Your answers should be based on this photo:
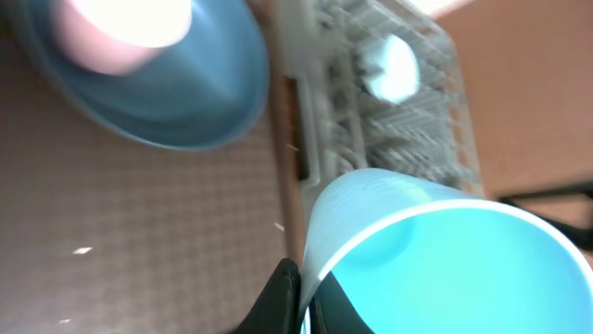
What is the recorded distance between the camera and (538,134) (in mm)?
742

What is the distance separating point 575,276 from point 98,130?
0.985ft

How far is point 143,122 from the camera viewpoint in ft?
0.89

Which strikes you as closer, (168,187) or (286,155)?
(168,187)

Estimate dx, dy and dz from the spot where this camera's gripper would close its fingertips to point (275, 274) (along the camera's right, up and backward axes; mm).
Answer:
(-5, 5, 14)

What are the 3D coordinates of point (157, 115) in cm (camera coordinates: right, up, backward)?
(-13.3, 4.9, -28.4)

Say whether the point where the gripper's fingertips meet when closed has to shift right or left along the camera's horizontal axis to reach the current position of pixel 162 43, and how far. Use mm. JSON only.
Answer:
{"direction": "left", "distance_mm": 94}

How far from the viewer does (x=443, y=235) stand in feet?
0.42

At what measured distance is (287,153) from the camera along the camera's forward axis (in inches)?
15.51

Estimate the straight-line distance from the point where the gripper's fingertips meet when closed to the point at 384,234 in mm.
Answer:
65

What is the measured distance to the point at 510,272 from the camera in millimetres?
102

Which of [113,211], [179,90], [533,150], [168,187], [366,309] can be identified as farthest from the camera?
[533,150]

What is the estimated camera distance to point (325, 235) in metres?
0.09

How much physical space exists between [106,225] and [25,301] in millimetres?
65

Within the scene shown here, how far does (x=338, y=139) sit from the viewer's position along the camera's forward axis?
374 mm

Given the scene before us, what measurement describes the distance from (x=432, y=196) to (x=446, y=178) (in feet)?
2.29

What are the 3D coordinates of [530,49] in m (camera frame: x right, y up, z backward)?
(0.581, 0.296, -0.747)

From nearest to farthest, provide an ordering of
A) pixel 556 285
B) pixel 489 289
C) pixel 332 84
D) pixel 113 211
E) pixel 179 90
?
pixel 556 285, pixel 489 289, pixel 113 211, pixel 179 90, pixel 332 84

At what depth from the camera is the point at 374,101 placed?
19.91 inches

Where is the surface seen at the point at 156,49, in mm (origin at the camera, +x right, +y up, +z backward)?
(-101, 84, -212)

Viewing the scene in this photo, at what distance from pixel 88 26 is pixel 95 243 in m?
0.16

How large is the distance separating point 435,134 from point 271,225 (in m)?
0.53

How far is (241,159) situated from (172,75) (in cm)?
11.2

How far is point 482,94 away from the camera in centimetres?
82.4

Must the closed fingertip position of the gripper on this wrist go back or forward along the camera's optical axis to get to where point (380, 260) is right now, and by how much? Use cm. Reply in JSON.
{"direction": "forward", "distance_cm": 5.2}

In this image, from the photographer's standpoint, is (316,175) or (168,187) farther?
(316,175)

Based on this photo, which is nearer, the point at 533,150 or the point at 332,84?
the point at 332,84
